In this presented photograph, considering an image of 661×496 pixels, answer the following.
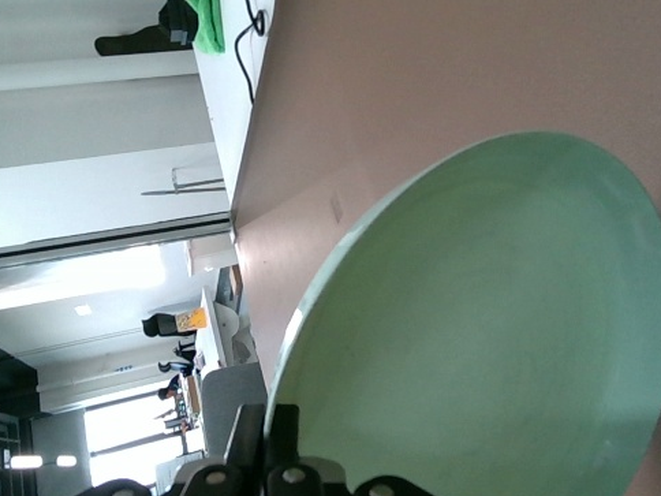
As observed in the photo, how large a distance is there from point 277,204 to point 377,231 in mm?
656

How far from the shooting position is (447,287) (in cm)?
17.0

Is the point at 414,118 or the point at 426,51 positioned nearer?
the point at 426,51

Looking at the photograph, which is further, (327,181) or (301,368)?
(327,181)

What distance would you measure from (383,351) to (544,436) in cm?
7.9

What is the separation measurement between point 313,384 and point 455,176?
0.073 m

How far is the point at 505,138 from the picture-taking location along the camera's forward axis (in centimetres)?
14.6

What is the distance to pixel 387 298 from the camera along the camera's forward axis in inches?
6.38

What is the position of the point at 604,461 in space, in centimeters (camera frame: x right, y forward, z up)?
(10.1, 20.2, -7.9)

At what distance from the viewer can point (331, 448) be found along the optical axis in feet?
0.552

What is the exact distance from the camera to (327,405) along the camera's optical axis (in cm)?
16.4

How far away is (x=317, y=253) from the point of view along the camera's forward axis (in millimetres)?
655

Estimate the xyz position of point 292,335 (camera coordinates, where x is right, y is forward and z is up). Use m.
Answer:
(-0.010, 0.143, -0.024)

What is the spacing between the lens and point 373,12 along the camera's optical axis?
15.83 inches

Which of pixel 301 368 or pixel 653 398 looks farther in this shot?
pixel 653 398

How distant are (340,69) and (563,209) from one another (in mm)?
354

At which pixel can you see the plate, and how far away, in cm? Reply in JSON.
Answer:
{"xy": [501, 354], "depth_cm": 18.8}

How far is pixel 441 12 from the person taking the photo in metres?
0.323
